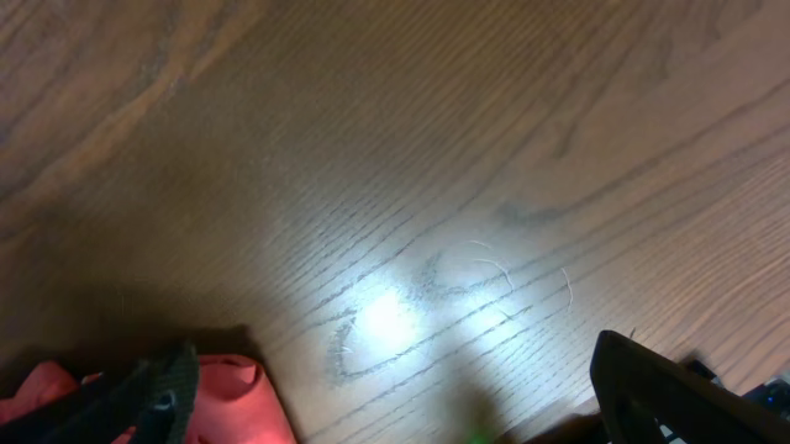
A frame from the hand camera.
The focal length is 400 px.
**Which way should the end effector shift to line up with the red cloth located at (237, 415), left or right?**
left

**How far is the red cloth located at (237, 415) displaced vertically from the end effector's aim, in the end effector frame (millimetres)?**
down: 155mm

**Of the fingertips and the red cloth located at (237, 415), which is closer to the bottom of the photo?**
the red cloth located at (237, 415)

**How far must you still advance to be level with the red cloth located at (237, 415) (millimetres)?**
113mm

